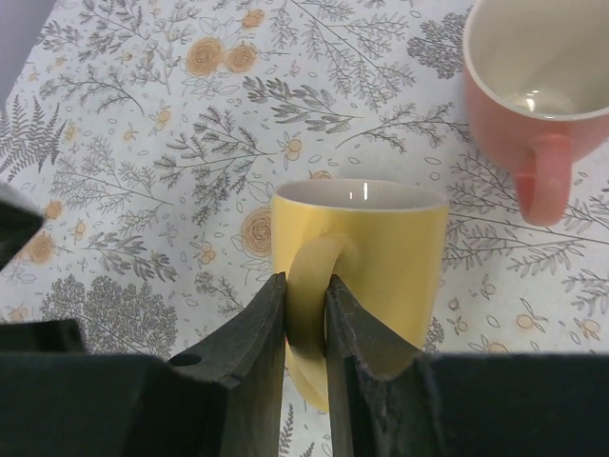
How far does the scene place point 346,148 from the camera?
1.010 ft

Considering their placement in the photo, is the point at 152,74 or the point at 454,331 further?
the point at 152,74

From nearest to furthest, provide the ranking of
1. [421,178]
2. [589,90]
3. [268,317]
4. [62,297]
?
[268,317], [589,90], [421,178], [62,297]

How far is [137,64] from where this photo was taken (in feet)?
1.335

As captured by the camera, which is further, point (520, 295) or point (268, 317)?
point (520, 295)

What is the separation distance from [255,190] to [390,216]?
190 millimetres

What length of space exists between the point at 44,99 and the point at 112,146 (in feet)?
0.420

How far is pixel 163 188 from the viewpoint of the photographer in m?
0.361

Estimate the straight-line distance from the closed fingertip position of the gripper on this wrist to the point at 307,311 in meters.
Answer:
0.023

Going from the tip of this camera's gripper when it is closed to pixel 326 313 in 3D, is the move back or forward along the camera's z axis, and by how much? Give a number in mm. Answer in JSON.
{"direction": "back", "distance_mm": 35}

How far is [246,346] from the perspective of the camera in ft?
0.270

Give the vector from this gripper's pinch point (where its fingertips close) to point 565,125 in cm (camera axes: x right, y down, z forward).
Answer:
(10.7, -6.2, 1.8)

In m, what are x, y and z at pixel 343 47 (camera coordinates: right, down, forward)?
(0.031, -0.145, 0.329)

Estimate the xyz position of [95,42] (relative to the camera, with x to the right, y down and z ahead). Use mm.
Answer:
(-222, -198, 437)

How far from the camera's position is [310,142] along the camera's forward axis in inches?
12.58

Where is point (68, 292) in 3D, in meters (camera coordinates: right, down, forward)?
(-0.215, 0.059, 0.373)

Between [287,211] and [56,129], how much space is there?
372 mm

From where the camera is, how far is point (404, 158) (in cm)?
29.0

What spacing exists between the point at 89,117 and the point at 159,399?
1.479 ft

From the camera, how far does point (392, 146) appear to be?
29.6 centimetres

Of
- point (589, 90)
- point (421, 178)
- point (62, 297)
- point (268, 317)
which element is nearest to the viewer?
point (268, 317)

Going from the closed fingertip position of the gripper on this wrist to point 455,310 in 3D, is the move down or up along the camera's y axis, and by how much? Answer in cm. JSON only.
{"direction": "down", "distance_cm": 3.2}

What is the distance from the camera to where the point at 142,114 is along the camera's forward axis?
39.0 centimetres

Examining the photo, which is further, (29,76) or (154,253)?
(29,76)

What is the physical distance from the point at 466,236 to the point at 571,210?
0.203 feet

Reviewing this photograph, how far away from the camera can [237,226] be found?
1.069 feet

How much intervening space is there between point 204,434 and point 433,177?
26.1 cm
